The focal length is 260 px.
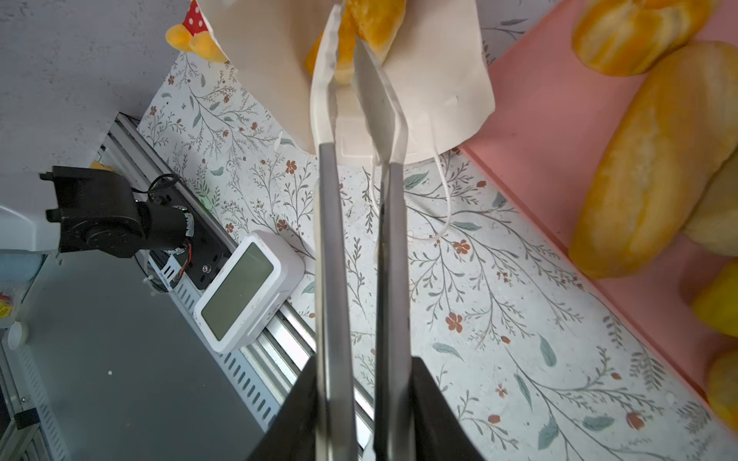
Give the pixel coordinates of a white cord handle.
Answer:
(447, 191)

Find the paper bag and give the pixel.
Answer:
(439, 80)

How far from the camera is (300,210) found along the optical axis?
351 mm

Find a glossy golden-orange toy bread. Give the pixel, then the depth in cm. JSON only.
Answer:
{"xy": [379, 19], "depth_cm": 23.2}

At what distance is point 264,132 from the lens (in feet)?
1.278

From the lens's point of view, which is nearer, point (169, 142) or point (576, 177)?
point (576, 177)

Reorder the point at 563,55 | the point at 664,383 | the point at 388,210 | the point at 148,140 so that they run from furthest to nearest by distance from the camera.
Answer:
the point at 148,140
the point at 563,55
the point at 664,383
the point at 388,210

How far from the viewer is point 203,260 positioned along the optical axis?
383 mm

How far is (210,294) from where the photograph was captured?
0.320 meters

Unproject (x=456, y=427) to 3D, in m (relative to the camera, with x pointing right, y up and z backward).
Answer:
(0.022, -0.047, -0.063)

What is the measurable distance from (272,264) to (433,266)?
0.183m

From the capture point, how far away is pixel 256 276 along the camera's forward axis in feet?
0.995

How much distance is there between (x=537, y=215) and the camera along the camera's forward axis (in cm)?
25.5

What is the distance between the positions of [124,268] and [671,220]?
2.325 feet

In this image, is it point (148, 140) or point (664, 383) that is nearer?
point (664, 383)

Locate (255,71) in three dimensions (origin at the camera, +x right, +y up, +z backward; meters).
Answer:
(-0.085, 0.110, -0.198)

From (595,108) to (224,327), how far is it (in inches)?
17.83

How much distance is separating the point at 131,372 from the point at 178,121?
1.314ft

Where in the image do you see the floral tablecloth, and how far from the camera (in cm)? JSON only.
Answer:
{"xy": [499, 299], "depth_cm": 26.0}

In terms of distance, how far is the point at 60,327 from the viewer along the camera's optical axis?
0.498 meters

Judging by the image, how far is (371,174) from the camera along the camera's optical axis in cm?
31.7
